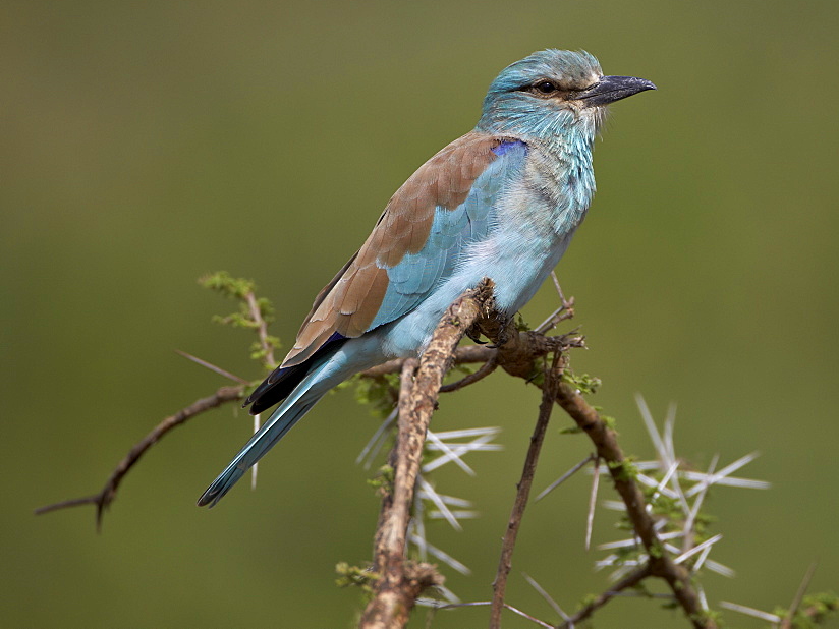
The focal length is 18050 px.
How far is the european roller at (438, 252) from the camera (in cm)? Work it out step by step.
Opposite edges: (553, 48), (211, 507)
Physical size ≈ 27.1 cm
Size in the image = √((553 - 211)² + (507 - 48)²) = 572 px
Distance = focal length · physical size / size in the image = 18050 · 27.1 / 572 = 855.2 cm
